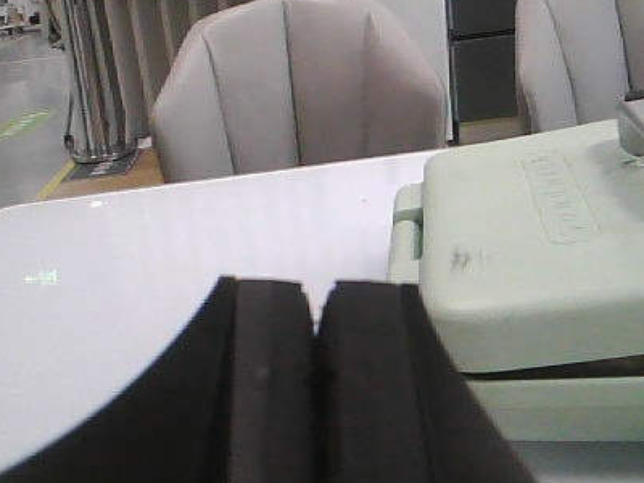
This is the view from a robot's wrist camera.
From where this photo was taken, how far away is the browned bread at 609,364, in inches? The depth is 14.6 in.
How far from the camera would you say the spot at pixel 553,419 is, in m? Roughly 0.377 m.
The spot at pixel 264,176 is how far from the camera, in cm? I'd say 91.4 cm.
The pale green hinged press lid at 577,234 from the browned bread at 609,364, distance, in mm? I get 71 mm.
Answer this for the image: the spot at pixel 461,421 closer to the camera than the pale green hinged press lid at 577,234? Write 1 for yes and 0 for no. 1
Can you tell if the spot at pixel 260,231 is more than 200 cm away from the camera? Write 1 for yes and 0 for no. 0
